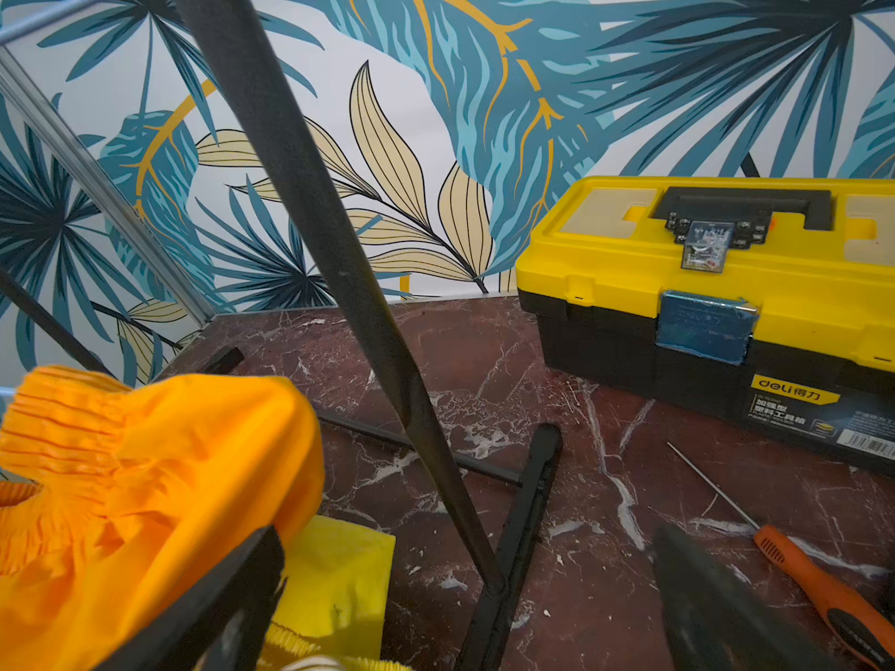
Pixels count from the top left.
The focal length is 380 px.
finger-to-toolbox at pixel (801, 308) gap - 30.0 cm
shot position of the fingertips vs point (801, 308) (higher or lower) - lower
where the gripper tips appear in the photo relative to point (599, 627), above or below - above
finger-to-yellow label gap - 35.2 cm
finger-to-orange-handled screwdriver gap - 32.0 cm
